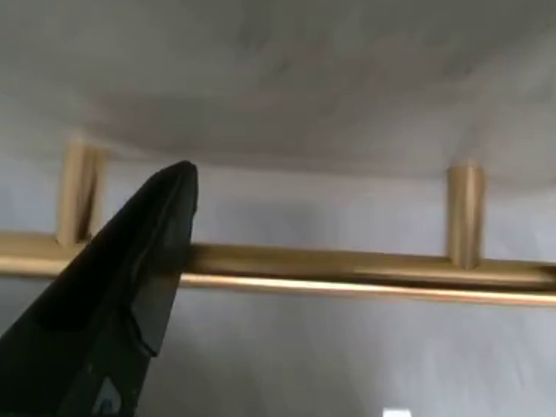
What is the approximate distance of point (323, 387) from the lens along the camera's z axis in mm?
502

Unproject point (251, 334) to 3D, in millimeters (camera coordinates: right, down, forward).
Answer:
(-24, 125, 500)

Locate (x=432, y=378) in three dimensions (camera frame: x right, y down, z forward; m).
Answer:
(0.159, 0.176, 0.488)

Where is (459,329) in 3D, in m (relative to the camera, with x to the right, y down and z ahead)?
(0.184, 0.123, 0.476)

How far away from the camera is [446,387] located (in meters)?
0.488

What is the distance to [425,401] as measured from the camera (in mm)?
492

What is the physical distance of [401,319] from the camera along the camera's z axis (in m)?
0.479

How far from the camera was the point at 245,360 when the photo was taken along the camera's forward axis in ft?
1.663

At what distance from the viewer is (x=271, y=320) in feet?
1.621

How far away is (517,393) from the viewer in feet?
1.574

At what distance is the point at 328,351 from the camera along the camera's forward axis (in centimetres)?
49.5

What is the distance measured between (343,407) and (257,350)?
0.107 meters

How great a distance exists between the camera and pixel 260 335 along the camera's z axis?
1.637 ft
